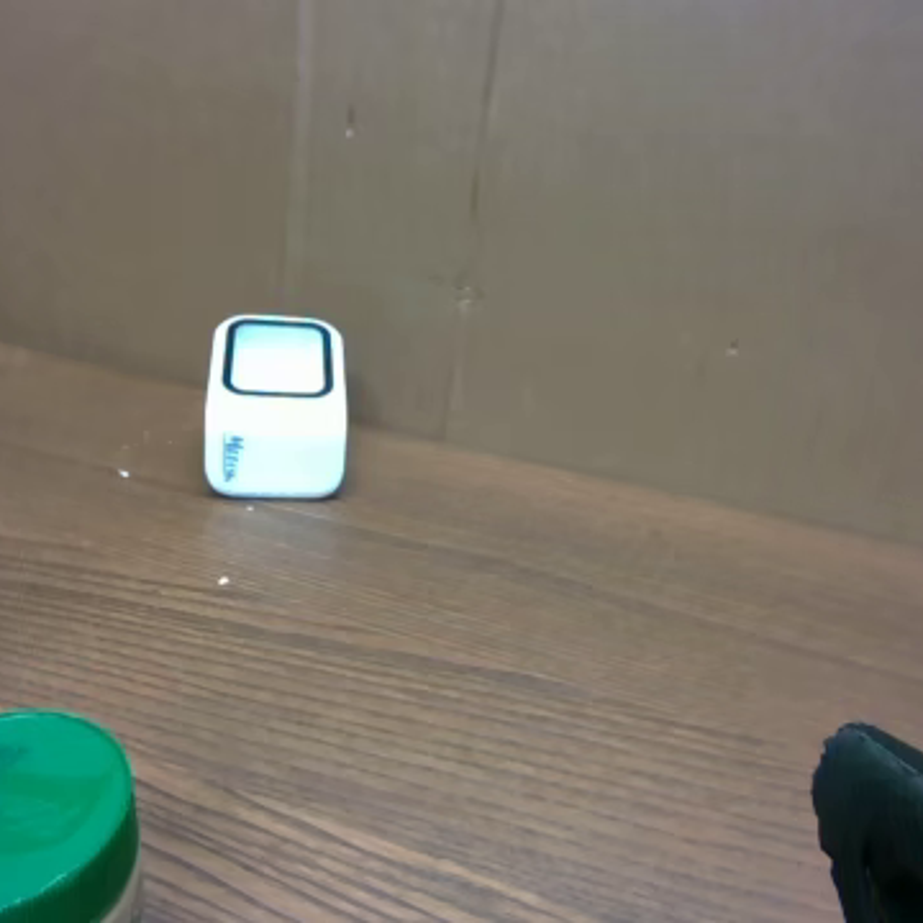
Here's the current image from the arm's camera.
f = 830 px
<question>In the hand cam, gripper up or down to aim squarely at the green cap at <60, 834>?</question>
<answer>down</answer>
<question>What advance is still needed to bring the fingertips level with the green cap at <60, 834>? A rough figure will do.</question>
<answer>8 centimeters</answer>
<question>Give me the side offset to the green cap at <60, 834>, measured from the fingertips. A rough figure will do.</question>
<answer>left by 9 centimeters</answer>
